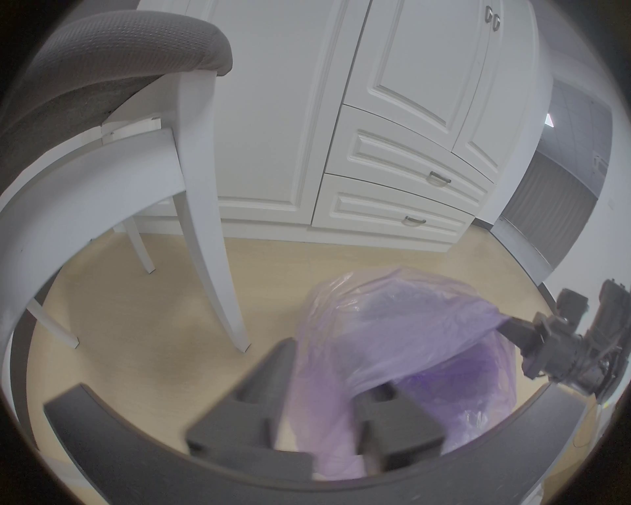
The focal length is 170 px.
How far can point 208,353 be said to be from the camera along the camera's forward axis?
0.945 ft

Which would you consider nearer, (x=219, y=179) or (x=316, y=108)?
(x=316, y=108)

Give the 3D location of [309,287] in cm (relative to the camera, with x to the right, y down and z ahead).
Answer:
(-1.7, 9.9, 48.0)

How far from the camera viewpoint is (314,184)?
0.460m

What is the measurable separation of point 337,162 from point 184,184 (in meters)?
0.416

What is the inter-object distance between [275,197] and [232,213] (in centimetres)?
14.4

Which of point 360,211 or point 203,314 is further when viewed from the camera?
point 360,211

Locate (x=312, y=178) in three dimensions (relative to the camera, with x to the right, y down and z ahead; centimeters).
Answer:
(-0.9, -20.5, 44.7)

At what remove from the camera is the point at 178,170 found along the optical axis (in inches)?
2.98

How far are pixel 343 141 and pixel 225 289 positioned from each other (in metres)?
0.422

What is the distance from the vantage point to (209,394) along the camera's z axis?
0.232m

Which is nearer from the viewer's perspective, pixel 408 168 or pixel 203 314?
pixel 203 314

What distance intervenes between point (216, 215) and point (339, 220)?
1.555 feet

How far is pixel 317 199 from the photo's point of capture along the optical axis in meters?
0.497

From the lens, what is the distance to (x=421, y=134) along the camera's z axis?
0.378 metres

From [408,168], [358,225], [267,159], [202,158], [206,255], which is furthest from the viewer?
[358,225]

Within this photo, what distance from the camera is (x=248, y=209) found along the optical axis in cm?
48.0

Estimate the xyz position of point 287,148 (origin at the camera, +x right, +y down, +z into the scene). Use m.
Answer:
(-0.070, -0.259, 0.379)

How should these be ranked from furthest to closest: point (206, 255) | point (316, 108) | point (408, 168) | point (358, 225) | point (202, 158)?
1. point (358, 225)
2. point (408, 168)
3. point (316, 108)
4. point (206, 255)
5. point (202, 158)

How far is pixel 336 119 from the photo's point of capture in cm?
34.8

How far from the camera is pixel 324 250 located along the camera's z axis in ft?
2.001

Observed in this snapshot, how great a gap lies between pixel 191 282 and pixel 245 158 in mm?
357

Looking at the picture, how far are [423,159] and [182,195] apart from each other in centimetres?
59.6
